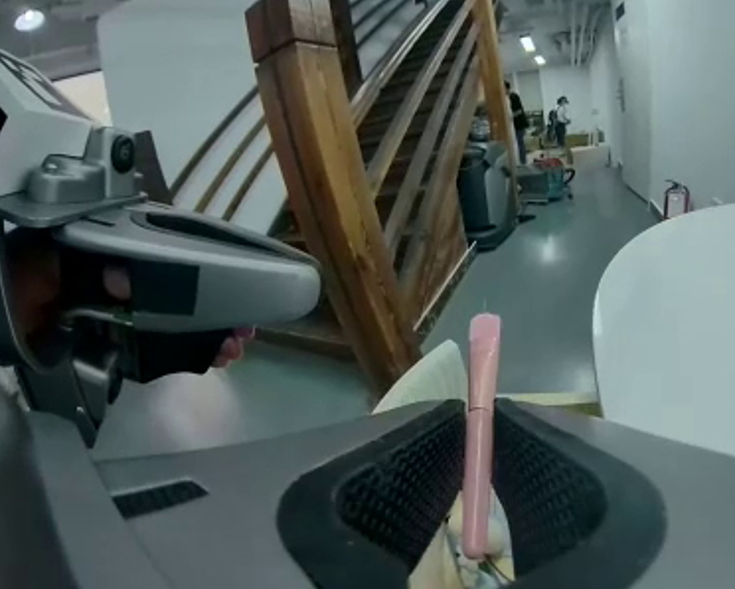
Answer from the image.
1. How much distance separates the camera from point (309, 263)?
Maybe 0.14m.
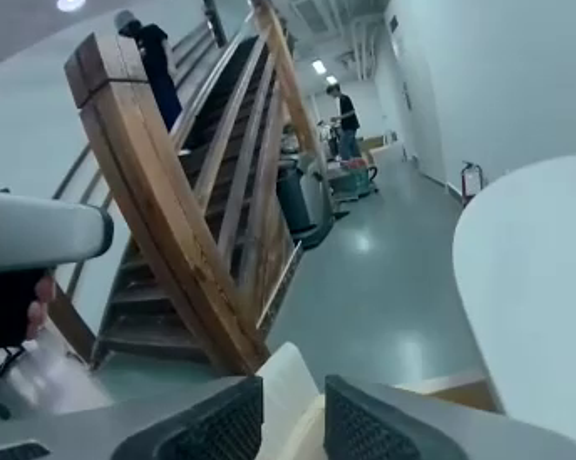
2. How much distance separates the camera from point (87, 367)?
Maybe 1.40m.
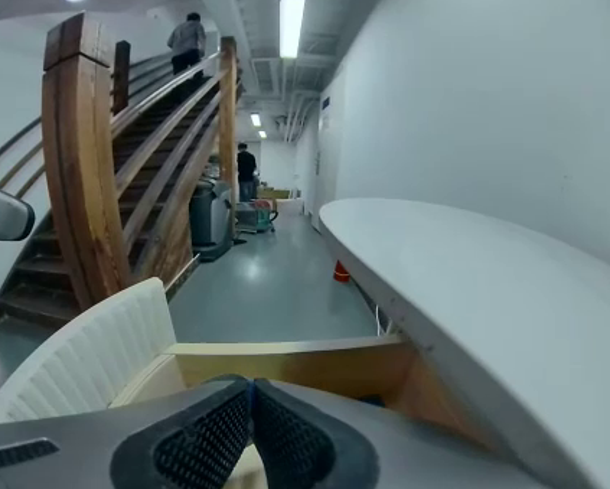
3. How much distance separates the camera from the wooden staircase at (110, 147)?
Maybe 0.50m.
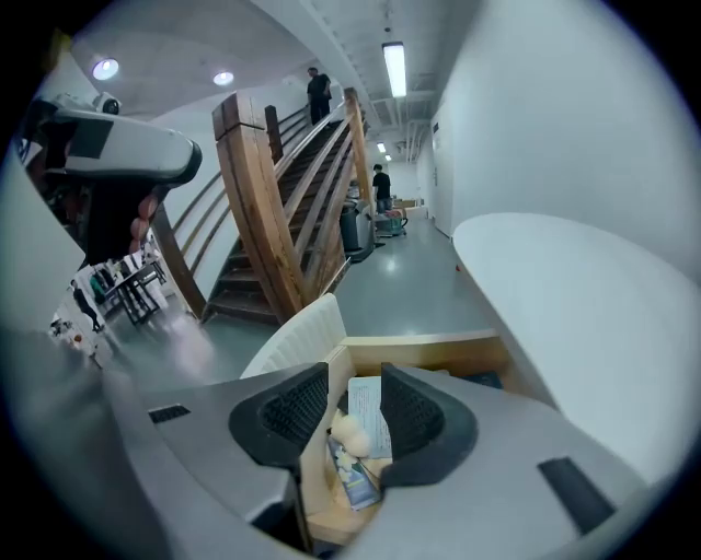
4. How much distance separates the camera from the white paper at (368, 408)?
Maybe 0.20m.
